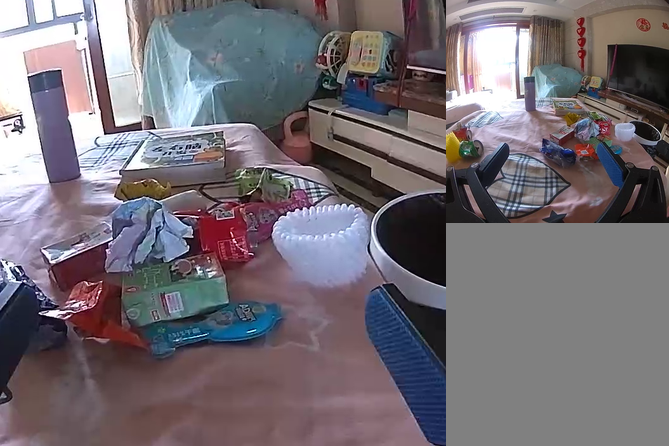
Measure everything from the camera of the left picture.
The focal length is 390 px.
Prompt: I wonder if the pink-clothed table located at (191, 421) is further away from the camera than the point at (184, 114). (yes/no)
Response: No.

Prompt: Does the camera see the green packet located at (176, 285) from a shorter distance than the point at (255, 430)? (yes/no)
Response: No.

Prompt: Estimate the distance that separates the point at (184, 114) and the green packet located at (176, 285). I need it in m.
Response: 1.760

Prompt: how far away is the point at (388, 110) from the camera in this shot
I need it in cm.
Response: 143.7

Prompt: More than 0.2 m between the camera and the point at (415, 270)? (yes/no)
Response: Yes.

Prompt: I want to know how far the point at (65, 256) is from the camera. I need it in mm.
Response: 373

